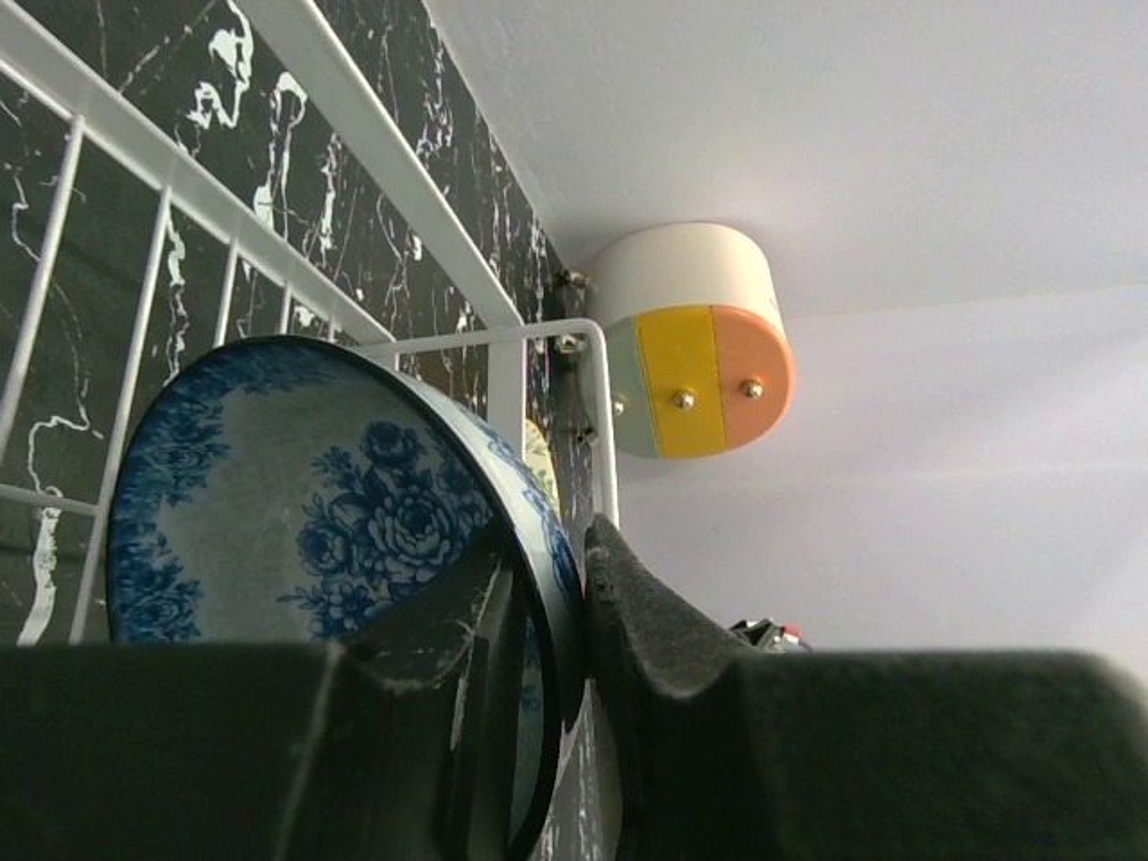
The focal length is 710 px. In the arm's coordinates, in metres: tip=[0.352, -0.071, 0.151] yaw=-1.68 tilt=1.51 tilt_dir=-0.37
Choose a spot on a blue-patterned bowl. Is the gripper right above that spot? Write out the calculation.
Blue-patterned bowl: pixel (300, 483)
Going straight down, the gripper lands at: (247, 545)
Error right in the image: about -0.003 m
Error up in the image: about 0.014 m
Image right, in the arm's axes = (cos(yaw), sin(yaw)) = (cos(-1.68), sin(-1.68)) = (-0.109, -0.994)
Image up, in the arm's axes = (-sin(yaw), cos(yaw)) = (0.994, -0.109)
Move = error right * image right + error up * image up = -0.003 * (-0.109, -0.994) + 0.014 * (0.994, -0.109) = (0.014, 0.001) m
Target = tip + move = (0.352, -0.071) + (0.014, 0.001) = (0.366, -0.070) m
Length of the move = sqrt(0.014^2 + 0.001^2) = 0.014 m
Lined up (within 0.02 m)? 0.014 < 0.02, so yes
